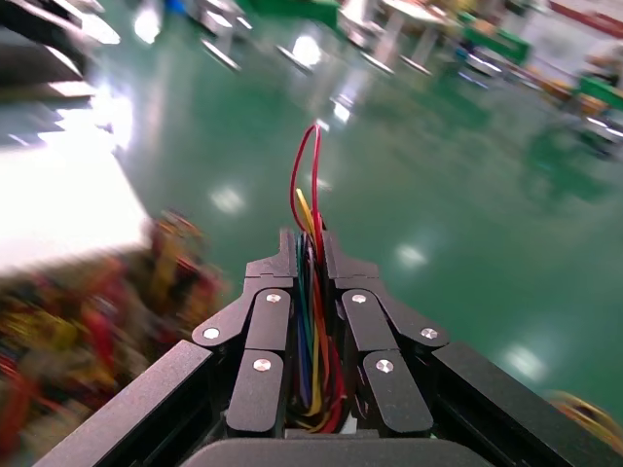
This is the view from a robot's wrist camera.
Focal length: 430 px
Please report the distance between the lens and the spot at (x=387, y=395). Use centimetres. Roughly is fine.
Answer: It's 8 centimetres away.
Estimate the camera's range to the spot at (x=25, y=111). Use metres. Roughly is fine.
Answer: Close to 1.46 metres.
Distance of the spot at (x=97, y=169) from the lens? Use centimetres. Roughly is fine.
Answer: Roughly 97 centimetres from the viewpoint.
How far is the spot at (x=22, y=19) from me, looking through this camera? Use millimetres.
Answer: It's about 317 millimetres away.
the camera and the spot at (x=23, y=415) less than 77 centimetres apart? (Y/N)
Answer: Y.
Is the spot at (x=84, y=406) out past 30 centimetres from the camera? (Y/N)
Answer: Y.
